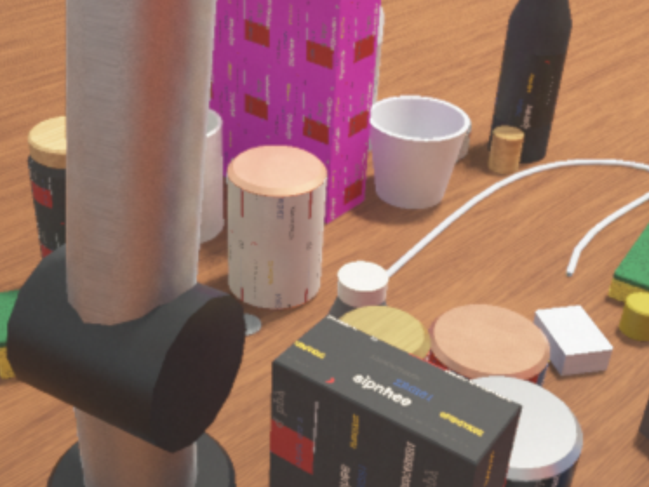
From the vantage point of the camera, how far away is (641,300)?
2.343 feet

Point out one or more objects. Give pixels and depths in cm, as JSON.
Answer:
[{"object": "cylinder", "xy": [642, 317], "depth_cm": 70.2}]

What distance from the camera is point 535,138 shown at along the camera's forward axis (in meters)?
0.94

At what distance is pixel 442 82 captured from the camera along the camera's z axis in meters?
1.11

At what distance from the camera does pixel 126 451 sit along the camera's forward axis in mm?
470

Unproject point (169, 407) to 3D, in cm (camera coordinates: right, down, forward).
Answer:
(-7.4, 7.8, 43.6)

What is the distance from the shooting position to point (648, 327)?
27.79 inches

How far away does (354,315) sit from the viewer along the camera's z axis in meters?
0.50

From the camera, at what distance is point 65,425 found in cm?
60.7

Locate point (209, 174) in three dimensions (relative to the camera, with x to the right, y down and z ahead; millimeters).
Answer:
(-96, -57, 769)

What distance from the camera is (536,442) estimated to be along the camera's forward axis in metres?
0.46
